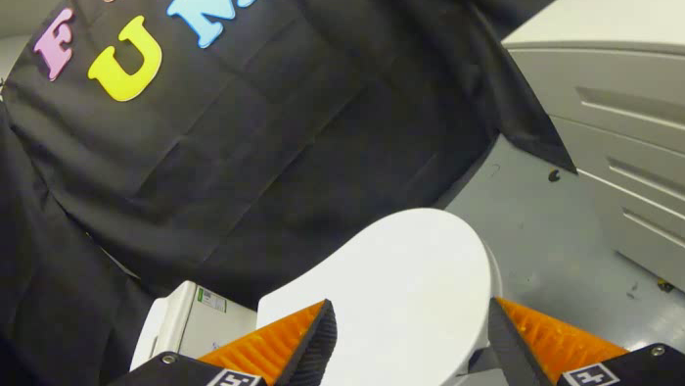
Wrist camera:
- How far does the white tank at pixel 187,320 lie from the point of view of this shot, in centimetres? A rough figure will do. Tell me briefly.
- From the viewpoint of this photo, the white tank at pixel 187,320 is 46 cm away.
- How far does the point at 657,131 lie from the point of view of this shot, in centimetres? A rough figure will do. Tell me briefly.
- From the viewpoint of this photo, the point at 657,131 is 17 cm away.
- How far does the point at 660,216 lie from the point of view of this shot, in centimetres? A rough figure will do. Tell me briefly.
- From the viewpoint of this photo, the point at 660,216 is 24 cm away.
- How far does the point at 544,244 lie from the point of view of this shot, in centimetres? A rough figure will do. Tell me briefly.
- From the viewpoint of this photo, the point at 544,244 is 65 cm away.
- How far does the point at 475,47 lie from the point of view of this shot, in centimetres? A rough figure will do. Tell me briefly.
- From the viewpoint of this photo, the point at 475,47 is 93 cm away.
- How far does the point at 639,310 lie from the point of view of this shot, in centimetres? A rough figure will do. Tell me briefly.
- From the viewpoint of this photo, the point at 639,310 is 37 cm away.
